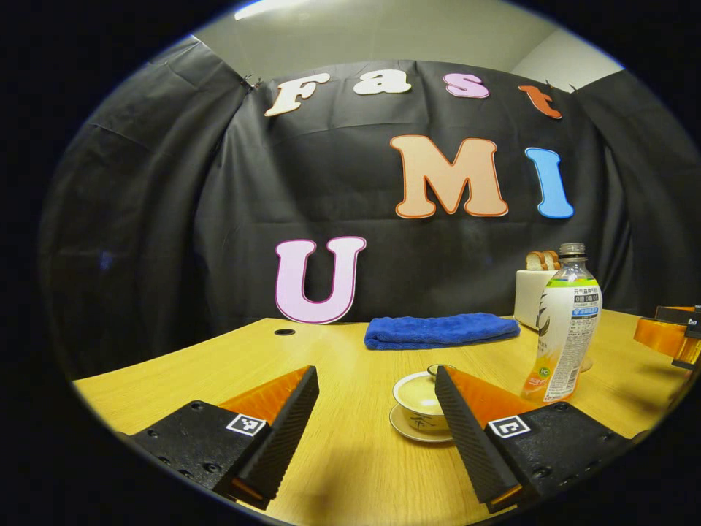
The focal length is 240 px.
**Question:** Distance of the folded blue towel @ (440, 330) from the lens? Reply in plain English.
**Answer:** Roughly 19 inches from the viewpoint.

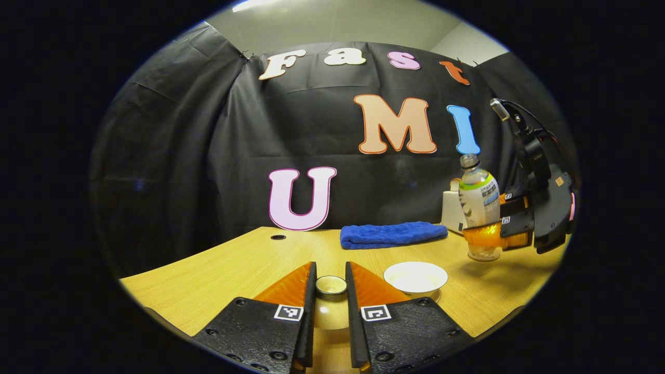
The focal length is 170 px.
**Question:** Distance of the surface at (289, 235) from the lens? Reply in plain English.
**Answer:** Roughly 23 inches from the viewpoint.

